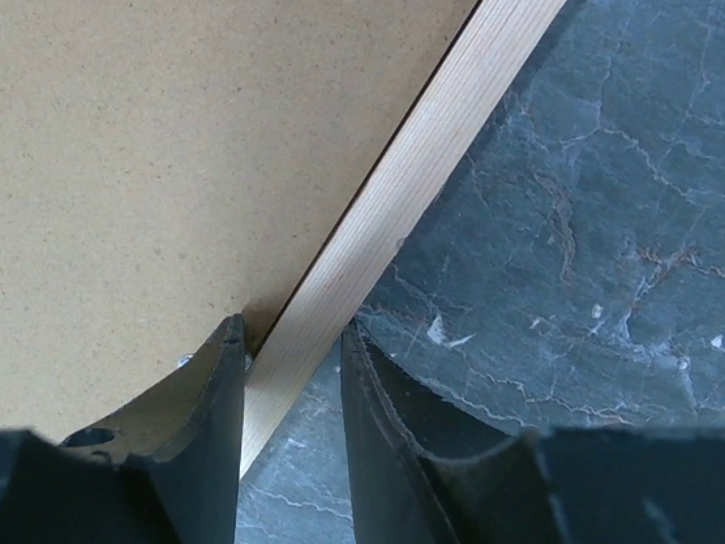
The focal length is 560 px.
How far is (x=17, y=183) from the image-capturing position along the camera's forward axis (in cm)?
14.4

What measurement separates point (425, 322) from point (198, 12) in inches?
3.95

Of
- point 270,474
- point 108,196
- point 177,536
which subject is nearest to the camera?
point 177,536

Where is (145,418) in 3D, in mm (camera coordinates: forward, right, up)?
(79, -32, -21)

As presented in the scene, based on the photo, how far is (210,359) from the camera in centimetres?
10.7

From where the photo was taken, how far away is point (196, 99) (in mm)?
138

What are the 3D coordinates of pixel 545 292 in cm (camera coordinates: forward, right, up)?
(15.7, 4.8, -0.6)

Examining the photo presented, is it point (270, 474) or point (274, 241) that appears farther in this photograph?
point (270, 474)

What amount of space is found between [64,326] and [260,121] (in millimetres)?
82

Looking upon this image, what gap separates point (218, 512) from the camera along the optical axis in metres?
0.084

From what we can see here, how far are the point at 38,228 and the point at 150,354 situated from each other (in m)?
0.047

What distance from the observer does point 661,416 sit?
0.539ft

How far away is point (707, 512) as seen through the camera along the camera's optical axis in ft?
0.108

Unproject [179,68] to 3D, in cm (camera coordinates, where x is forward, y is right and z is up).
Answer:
(13.6, -4.6, 5.1)

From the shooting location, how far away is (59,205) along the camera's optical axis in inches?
5.72

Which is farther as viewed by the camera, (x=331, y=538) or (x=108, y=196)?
(x=331, y=538)

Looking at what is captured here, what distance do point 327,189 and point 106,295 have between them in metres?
0.069

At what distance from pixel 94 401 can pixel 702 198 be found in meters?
0.174

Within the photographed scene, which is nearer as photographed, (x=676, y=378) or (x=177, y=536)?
(x=177, y=536)

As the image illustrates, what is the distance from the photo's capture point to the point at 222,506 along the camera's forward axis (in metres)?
0.088

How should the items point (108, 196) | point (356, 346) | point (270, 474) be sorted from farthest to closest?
point (270, 474) > point (108, 196) > point (356, 346)

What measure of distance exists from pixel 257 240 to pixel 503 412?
85 millimetres

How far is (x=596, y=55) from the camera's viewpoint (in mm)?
143
